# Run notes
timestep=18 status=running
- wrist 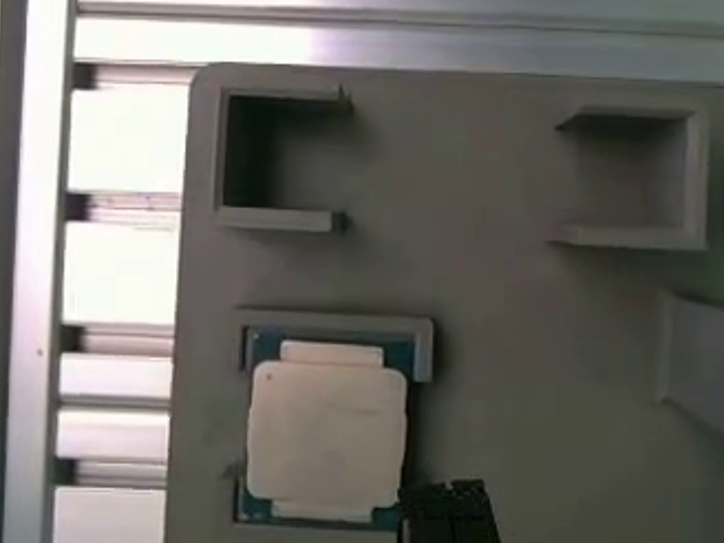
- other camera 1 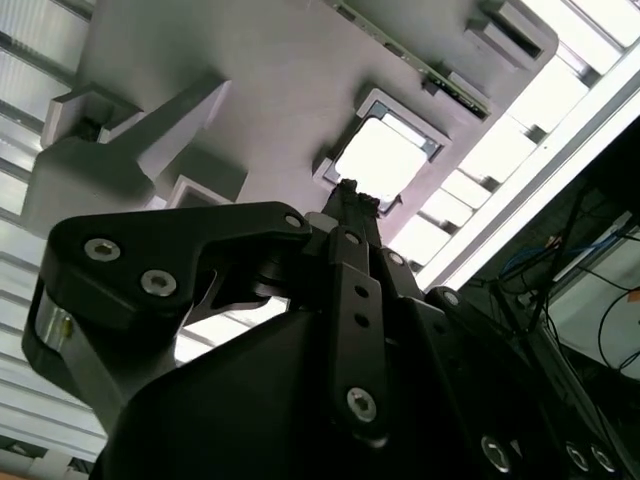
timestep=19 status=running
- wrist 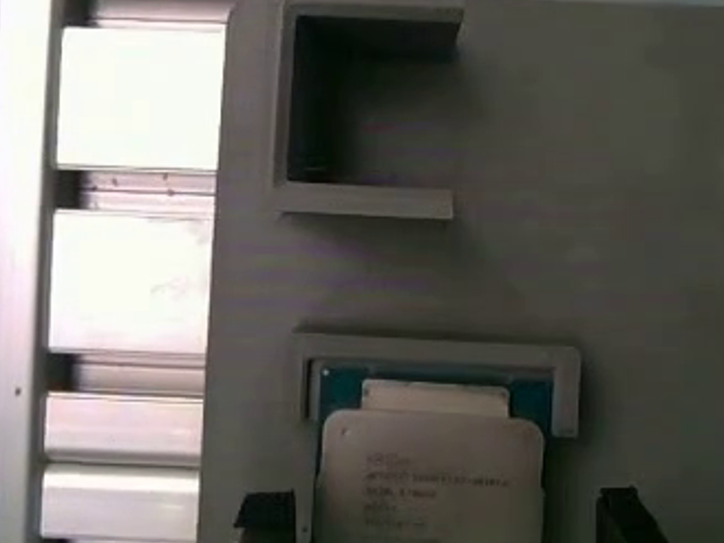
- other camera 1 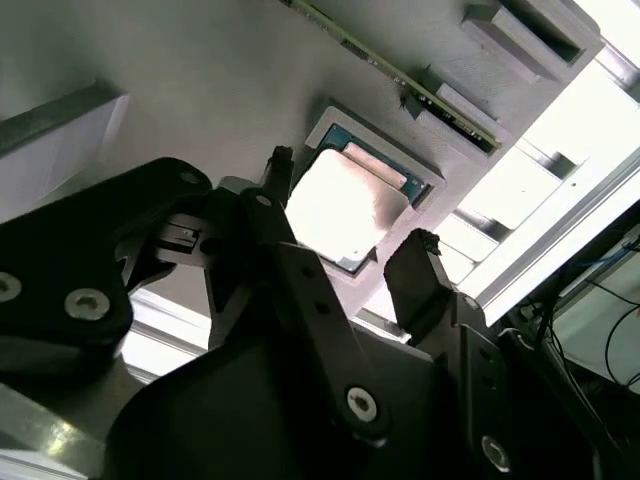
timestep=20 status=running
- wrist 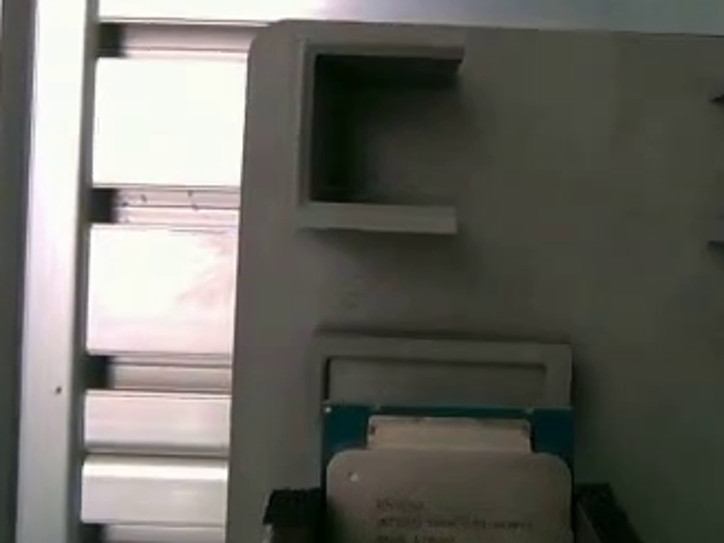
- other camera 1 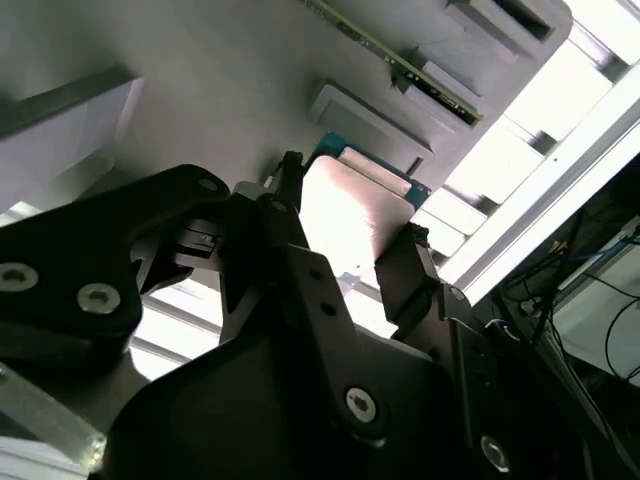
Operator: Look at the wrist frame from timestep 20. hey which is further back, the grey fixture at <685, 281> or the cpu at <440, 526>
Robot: The grey fixture.
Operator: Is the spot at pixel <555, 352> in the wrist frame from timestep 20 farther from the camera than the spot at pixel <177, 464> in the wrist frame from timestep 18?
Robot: No.
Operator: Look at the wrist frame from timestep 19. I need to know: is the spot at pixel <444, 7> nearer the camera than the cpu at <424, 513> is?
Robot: Yes.
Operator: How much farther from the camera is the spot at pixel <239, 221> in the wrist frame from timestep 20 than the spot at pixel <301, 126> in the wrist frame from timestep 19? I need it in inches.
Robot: 1.9 in.
